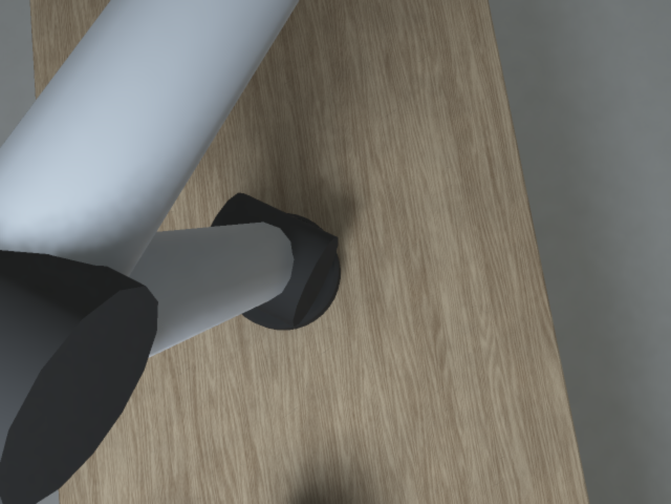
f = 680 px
The distance from the camera to the spot at pixel (98, 216) is 26 cm.
The distance from the camera to the spot at pixel (301, 303) is 61 cm.
Ranking the spot at pixel (114, 149) and the spot at pixel (334, 3) by depth, the farther comes out as the spot at pixel (334, 3).
The distance from the camera to the spot at pixel (45, 486) is 26 cm.
